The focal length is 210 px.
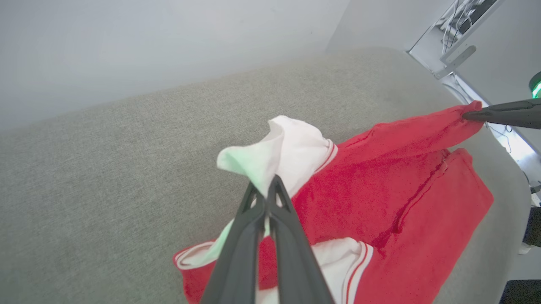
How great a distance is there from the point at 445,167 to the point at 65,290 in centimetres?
51.8

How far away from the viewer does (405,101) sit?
0.44m

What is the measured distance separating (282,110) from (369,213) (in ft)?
0.62

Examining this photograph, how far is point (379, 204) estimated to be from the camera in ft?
0.88

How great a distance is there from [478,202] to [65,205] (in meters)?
0.57

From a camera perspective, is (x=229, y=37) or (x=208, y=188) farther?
(x=229, y=37)

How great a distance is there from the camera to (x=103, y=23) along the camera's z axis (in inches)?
10.51

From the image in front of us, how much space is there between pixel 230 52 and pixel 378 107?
30.8 centimetres

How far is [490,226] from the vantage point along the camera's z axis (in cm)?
31.9

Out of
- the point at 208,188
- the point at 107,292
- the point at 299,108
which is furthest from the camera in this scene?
the point at 299,108

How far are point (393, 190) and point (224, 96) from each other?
276mm

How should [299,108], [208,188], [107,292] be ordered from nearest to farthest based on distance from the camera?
[107,292] < [208,188] < [299,108]

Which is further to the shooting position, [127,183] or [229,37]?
[229,37]

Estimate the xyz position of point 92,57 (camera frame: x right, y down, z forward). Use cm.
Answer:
(-25.8, -12.9, 29.2)

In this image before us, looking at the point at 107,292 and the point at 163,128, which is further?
the point at 163,128

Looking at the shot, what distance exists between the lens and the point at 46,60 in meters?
0.26

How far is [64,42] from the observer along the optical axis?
260mm

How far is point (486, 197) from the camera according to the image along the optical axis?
345 millimetres

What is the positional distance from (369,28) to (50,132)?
69.5 cm

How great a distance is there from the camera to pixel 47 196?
195 mm

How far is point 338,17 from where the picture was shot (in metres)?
0.47

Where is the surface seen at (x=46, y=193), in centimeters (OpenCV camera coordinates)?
(-22.4, 4.7, 19.6)

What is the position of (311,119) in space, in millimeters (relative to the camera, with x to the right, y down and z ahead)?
(66, -42, 333)
